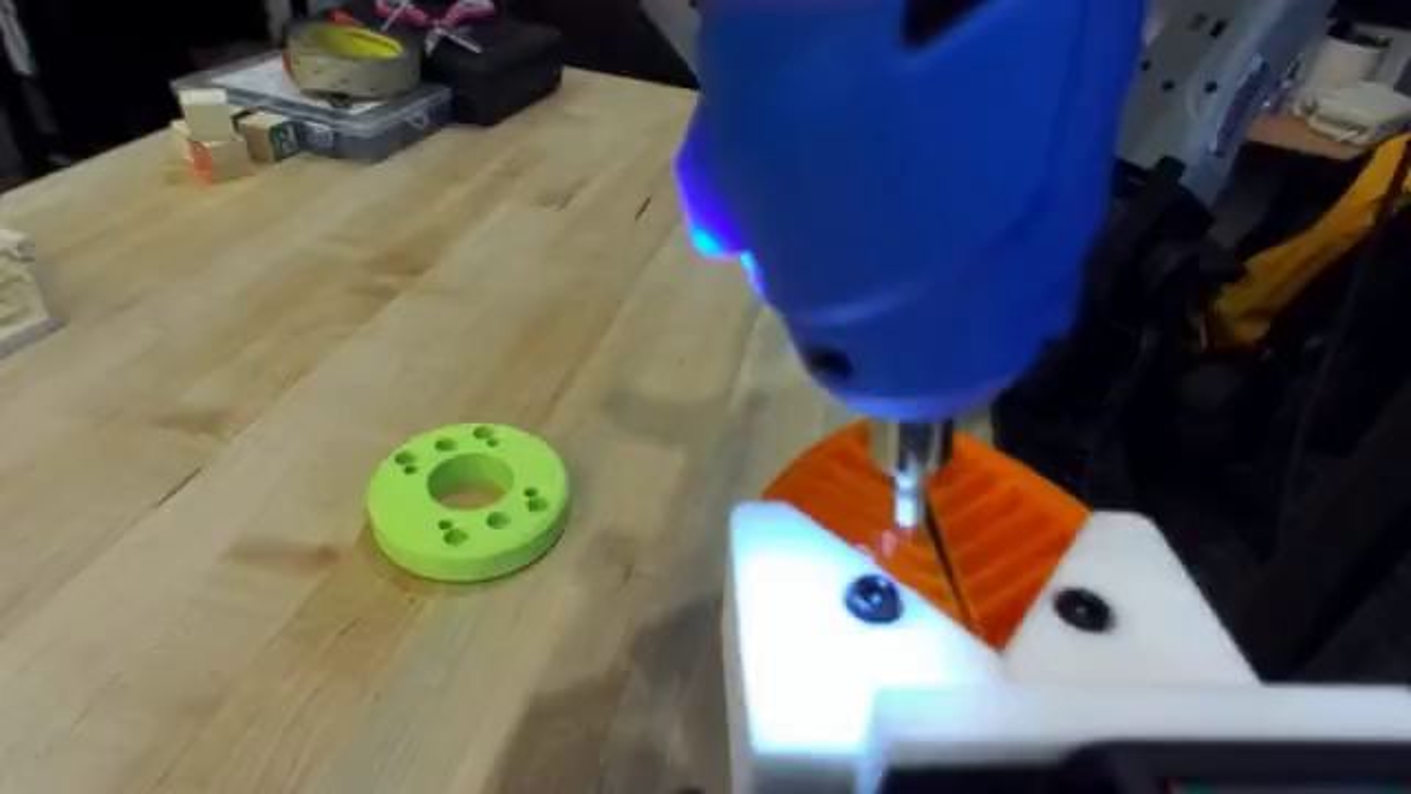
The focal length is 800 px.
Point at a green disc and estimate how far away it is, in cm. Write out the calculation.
Pixel: (457, 543)
Edges: (369, 502), (565, 502)
Size in the image = 565 - 369 = 196 px
Physical size: about 8.4 cm
Depth = focal length * physical size / size in the image = 800 * 8.4 / 196 = 34.3 cm
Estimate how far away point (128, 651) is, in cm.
30.1
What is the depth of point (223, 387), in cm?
42.9
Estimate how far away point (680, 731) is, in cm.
30.0
